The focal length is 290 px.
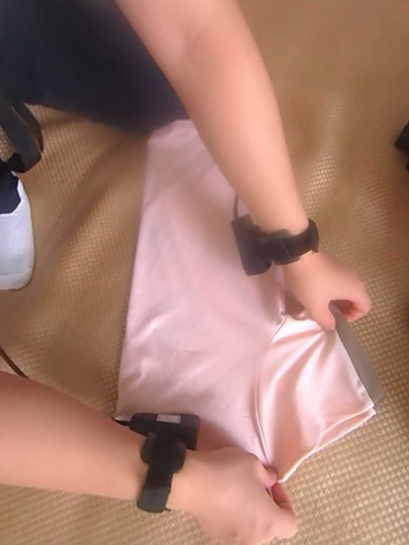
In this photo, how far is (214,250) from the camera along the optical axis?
39.6 cm

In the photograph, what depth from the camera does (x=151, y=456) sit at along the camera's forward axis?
24.1 cm

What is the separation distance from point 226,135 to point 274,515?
1.086ft

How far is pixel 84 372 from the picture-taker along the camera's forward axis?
13.94 inches

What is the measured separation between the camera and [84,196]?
0.461 metres

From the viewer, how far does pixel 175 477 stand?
0.234 metres

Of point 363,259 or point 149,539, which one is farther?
point 363,259

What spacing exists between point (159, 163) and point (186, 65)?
0.243 metres

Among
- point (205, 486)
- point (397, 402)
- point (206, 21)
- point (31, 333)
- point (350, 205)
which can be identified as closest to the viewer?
point (206, 21)

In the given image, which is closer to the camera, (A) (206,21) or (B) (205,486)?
(A) (206,21)

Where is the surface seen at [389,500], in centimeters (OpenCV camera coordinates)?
(19.3, 23.8, 30.6)

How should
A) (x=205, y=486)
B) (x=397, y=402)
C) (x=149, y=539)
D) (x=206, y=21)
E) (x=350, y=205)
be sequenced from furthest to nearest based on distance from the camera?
(x=350, y=205)
(x=397, y=402)
(x=149, y=539)
(x=205, y=486)
(x=206, y=21)

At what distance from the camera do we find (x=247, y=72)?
0.218 metres

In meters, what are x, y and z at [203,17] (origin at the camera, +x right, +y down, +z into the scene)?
(0.000, -0.174, 0.200)

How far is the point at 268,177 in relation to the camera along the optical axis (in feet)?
0.849

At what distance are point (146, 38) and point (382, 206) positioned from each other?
0.371 metres

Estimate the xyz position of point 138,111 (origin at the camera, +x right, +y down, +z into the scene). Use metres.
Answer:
(-0.104, -0.254, 0.462)

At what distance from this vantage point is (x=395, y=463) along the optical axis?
0.317 meters

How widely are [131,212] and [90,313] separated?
6.15 inches

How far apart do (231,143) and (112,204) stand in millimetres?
252

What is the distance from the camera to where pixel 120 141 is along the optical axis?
0.487m

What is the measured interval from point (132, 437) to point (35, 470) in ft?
0.235

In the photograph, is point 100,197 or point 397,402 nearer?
point 397,402
